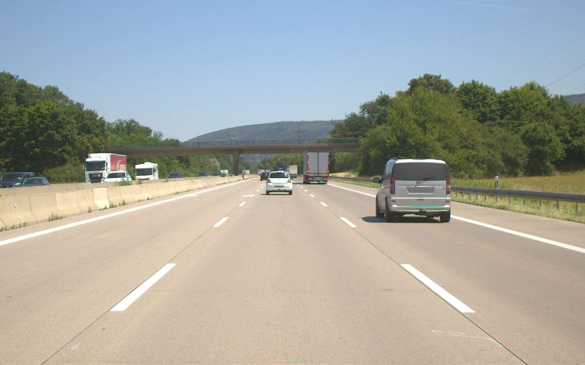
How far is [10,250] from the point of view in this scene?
20612mm

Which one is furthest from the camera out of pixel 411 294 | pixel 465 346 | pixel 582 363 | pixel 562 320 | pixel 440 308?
pixel 411 294

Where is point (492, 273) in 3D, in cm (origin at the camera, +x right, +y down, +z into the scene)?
(300, 136, 1636)

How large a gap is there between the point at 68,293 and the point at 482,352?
6.08m

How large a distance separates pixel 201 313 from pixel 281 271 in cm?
517

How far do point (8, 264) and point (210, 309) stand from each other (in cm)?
662

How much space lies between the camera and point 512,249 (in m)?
21.3

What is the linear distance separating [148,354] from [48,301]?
12.8 ft

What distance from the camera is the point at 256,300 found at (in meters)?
12.9

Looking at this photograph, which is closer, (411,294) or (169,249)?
(411,294)

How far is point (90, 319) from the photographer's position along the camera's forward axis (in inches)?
442

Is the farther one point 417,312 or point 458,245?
point 458,245

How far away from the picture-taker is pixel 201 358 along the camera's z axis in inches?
353

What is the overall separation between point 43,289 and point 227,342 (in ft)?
16.3

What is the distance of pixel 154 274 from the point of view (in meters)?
16.1

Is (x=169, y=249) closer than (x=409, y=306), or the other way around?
(x=409, y=306)

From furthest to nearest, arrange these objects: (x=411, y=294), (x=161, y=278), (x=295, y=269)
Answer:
1. (x=295, y=269)
2. (x=161, y=278)
3. (x=411, y=294)

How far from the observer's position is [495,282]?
15.2m

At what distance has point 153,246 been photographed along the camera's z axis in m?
21.9

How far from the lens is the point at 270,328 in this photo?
10518mm

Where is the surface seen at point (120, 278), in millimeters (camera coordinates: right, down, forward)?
(-2423, 1353, 15375)

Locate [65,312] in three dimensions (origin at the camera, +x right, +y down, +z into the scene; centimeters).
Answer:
(-244, 139, 1173)

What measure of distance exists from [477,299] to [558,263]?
5.60 m
